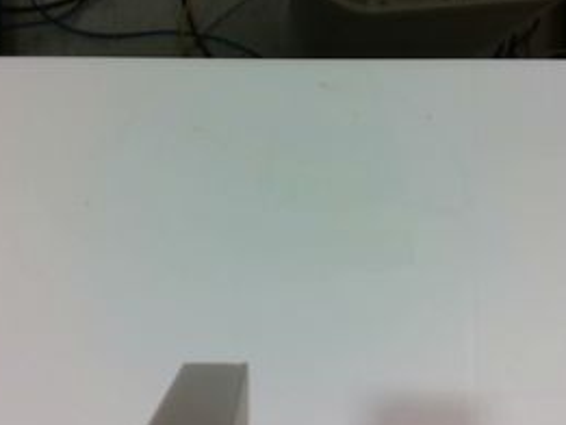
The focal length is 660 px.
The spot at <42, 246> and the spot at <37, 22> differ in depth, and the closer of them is the spot at <42, 246>.
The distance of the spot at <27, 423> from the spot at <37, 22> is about 87.7 cm.
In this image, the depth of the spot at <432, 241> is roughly 33.5 cm.
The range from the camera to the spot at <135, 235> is 33.4 cm.
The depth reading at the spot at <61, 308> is 33.4 cm.
